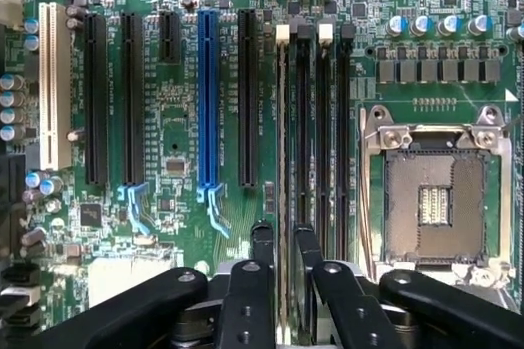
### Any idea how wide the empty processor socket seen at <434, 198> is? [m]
0.048 m.

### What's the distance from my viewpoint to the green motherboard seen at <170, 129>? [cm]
21.0 cm.

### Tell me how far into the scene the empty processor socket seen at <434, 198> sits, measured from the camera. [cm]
20.0 cm.

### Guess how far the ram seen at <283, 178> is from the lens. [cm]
20.3 cm.

